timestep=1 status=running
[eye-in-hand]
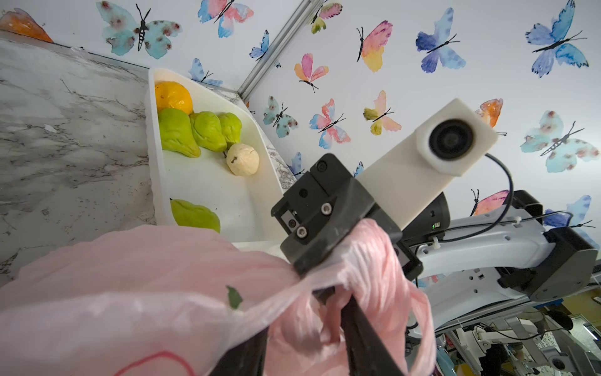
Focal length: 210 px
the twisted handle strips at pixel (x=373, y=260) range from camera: 8.4 cm
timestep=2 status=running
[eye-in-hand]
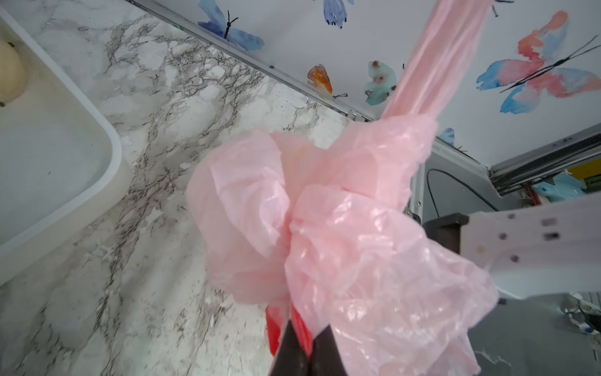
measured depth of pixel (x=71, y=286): 21.9 cm
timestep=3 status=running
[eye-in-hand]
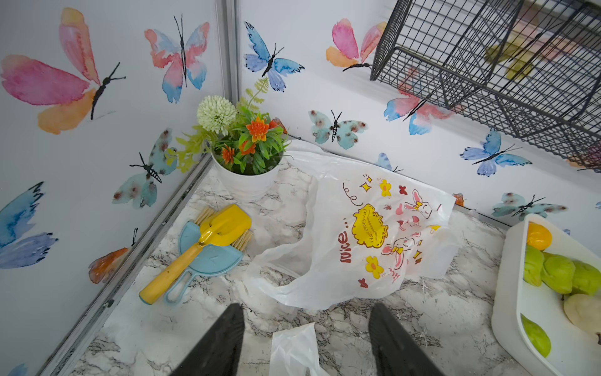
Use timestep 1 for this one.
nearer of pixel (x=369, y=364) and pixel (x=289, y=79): pixel (x=369, y=364)
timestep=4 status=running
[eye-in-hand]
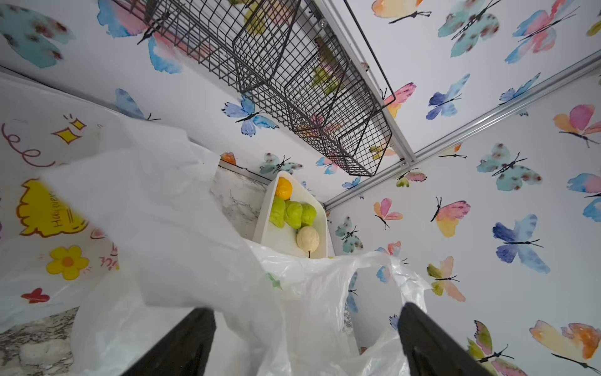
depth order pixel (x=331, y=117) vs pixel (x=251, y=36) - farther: pixel (x=331, y=117)
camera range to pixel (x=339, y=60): 41.0 cm
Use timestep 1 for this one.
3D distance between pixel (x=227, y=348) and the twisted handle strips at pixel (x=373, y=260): 6.2 cm
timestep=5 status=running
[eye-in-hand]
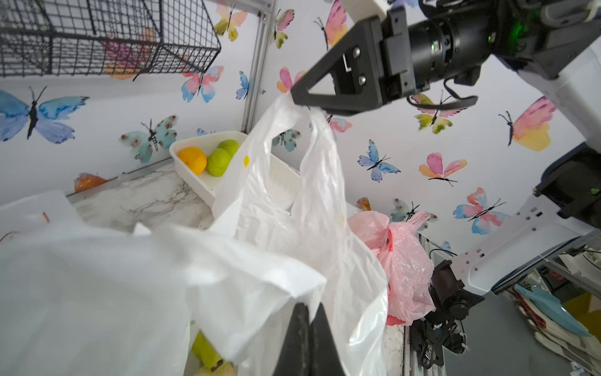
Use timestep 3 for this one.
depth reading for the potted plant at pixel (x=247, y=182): 36.7 cm
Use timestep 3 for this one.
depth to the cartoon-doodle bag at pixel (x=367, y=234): 39.4 cm
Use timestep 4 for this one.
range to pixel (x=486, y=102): 63.4 cm
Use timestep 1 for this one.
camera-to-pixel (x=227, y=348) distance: 7.5 cm
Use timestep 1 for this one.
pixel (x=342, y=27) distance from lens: 64.1 cm
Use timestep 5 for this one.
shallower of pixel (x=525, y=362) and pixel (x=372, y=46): pixel (x=372, y=46)
